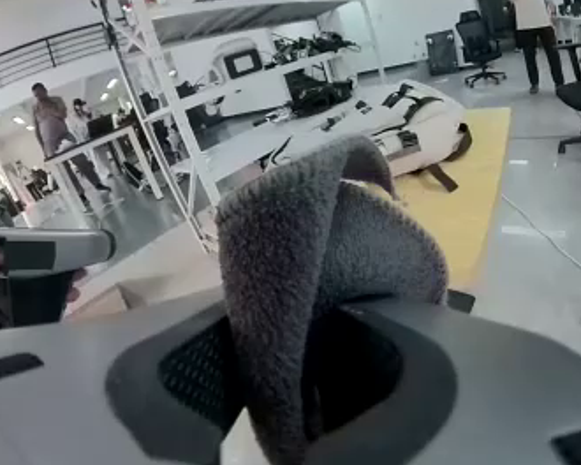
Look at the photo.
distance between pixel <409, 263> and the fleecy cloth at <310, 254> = 4.5 cm
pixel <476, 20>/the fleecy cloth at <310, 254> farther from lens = Pixel <476, 20>
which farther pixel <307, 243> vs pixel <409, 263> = Pixel <409, 263>
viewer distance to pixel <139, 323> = 7.6 cm
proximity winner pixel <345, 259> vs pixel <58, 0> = Pixel <345, 259>
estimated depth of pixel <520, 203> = 131.0 cm
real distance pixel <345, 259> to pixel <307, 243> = 2.5 cm
